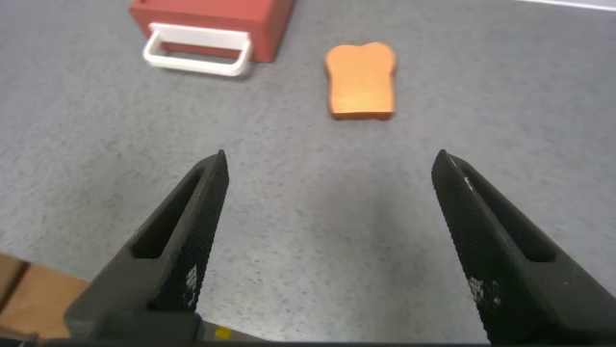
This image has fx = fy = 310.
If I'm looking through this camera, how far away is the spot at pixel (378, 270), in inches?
13.5 inches
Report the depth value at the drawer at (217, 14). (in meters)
0.402 meters
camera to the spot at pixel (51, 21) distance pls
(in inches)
21.4 inches
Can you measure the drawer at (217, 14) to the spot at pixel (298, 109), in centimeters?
16.0 centimeters
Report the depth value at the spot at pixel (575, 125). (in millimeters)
391 millimeters
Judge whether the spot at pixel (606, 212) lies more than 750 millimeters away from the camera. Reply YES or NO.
NO
